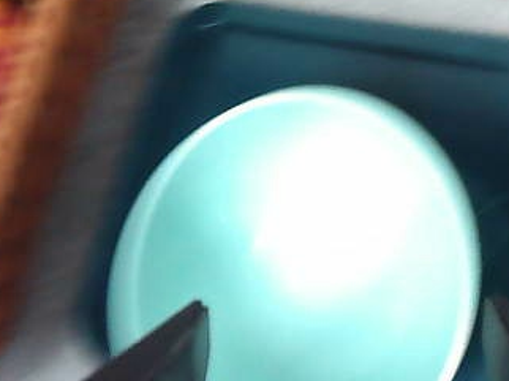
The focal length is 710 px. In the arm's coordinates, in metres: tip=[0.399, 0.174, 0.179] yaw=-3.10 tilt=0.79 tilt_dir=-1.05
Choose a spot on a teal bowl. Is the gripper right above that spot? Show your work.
Teal bowl: pixel (310, 212)
Where the gripper would land: (476, 346)
Gap right in the image ≈ -0.073 m
Gap up in the image ≈ 0.053 m
Image right, in the arm's axes = (cos(yaw), sin(yaw)) = (cos(-3.10), sin(-3.10)) = (-0.999, -0.042)
Image up, in the arm's axes = (-sin(yaw), cos(yaw)) = (0.042, -0.999)
Move = gap right * image right + gap up * image up = -0.073 * (-0.999, -0.042) + 0.053 * (0.042, -0.999) = (0.075, -0.050) m
New position = tip + move = (0.399, 0.174) + (0.075, -0.050) = (0.474, 0.124) m
Length of the move = sqrt(0.075^2 + (-0.050)^2) = 0.090 m
Lined up (within 0.02 m)? 0.090 >= 0.02, so no
